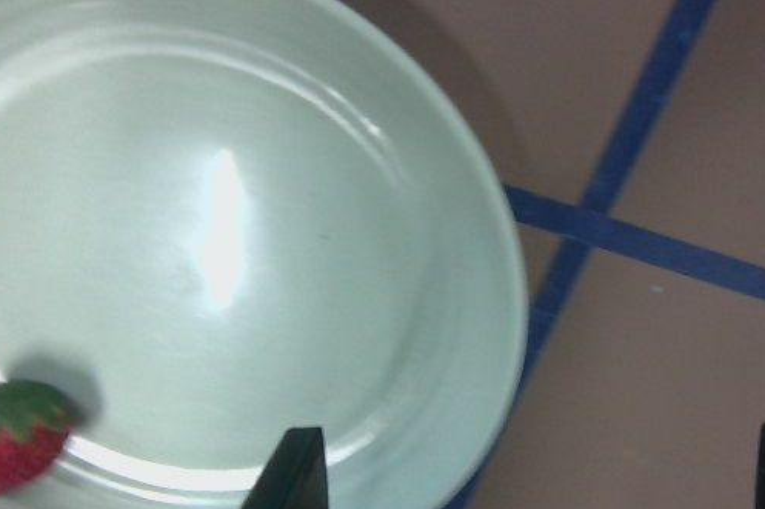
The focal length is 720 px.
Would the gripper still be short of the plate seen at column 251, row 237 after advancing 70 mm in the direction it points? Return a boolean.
False
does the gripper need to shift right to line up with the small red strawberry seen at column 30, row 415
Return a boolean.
False
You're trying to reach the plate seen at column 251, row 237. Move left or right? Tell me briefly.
Left, I think.
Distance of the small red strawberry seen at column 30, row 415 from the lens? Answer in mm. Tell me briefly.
About 209 mm from the camera.
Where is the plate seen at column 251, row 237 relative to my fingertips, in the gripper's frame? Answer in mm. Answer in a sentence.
Move the gripper 78 mm to the left, 37 mm up and 48 mm forward.
